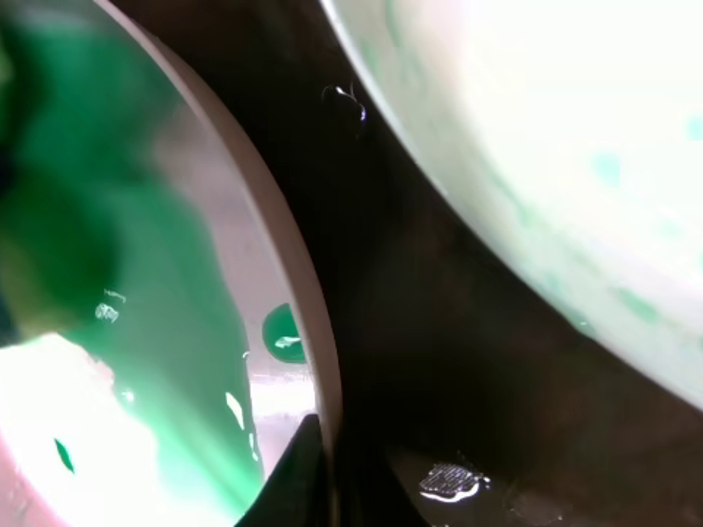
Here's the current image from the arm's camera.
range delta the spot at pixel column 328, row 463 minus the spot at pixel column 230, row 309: -2.7cm.
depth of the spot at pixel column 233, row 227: 9.9cm.
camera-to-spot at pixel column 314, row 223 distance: 10.0cm.
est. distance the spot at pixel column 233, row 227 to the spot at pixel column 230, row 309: 1.9cm.
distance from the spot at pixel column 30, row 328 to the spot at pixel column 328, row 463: 9.2cm.
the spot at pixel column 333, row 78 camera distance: 9.1cm.
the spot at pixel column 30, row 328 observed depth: 12.1cm.
